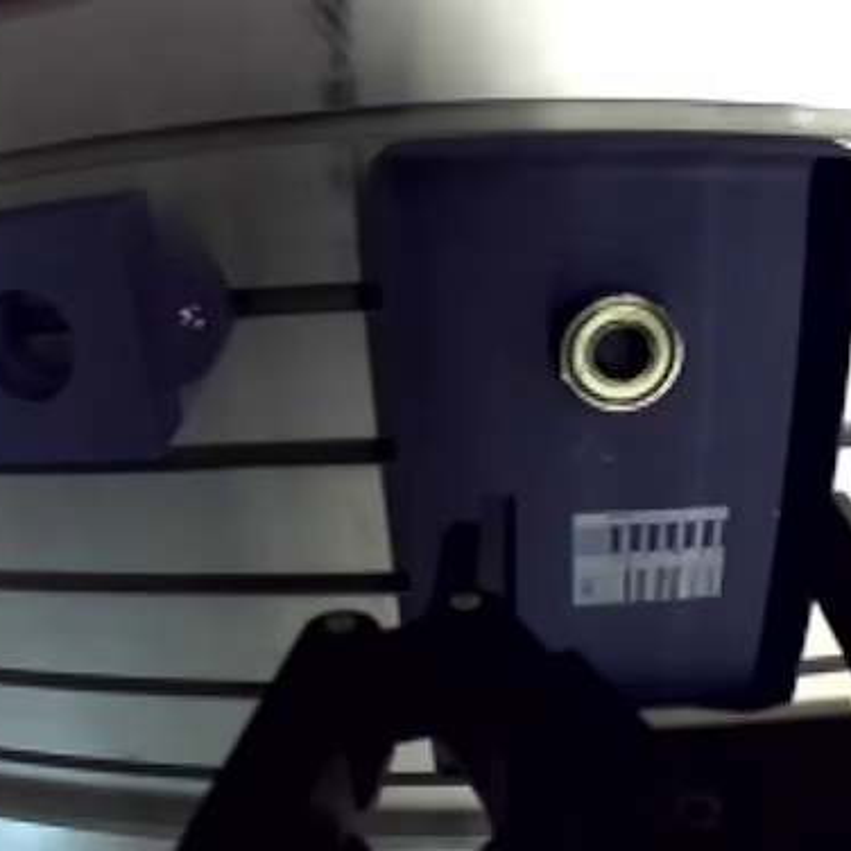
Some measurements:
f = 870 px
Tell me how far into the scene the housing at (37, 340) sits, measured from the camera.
0.239 m.
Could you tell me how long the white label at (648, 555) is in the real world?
0.051 m.
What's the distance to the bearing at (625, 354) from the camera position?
0.247 m.
